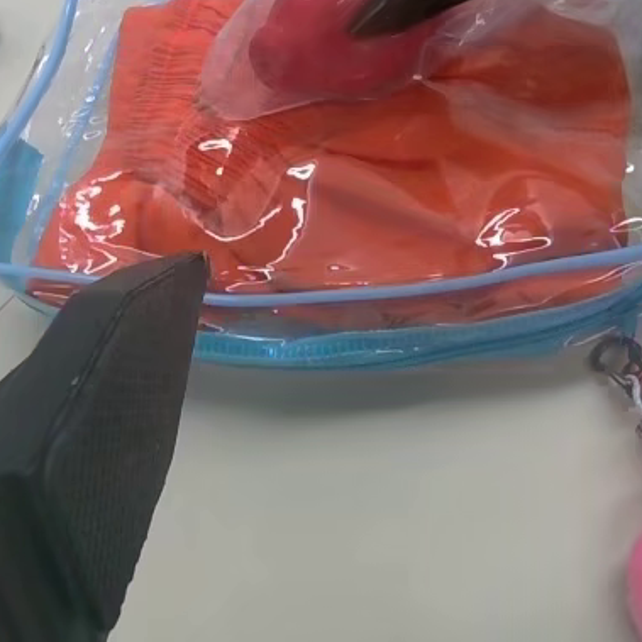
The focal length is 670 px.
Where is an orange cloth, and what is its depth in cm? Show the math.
Position in the image: (483, 168)
Edge pixels: (105, 136), (624, 162)
Size in pixels = √((624 − 105)² + (162 − 136)²) = 520 px
Actual size ≈ 17.6 cm
Depth = focal length × actual size / size in pixels = 670 × 17.6 / 520 = 22.7 cm
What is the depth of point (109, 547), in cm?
6.6
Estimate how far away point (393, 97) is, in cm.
22.7
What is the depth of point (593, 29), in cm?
24.1
